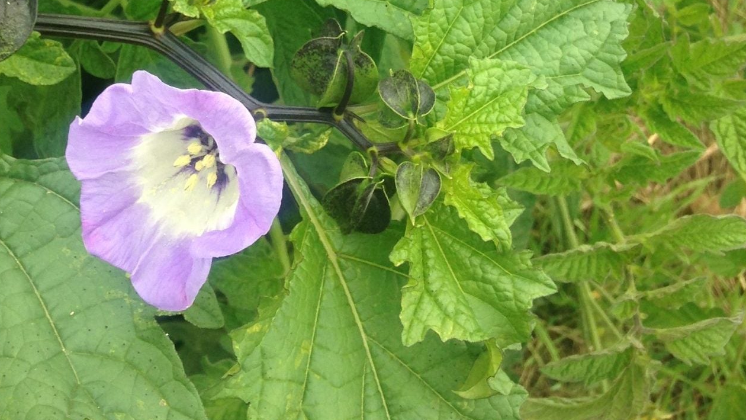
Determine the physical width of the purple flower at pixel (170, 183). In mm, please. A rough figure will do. 40
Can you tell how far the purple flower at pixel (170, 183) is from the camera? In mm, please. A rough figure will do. 293
